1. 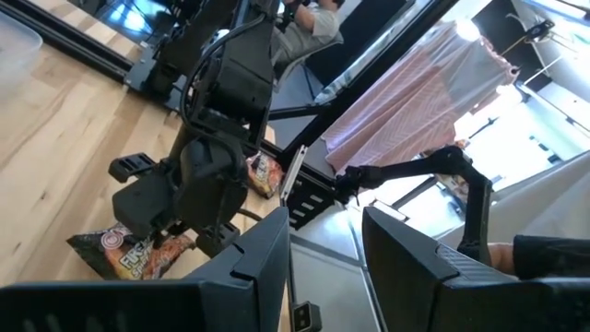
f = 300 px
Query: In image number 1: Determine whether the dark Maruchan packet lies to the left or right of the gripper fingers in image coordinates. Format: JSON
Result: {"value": "left"}
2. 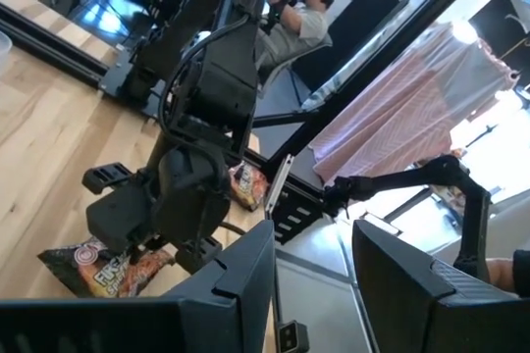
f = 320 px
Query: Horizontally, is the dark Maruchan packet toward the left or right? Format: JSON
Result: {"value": "left"}
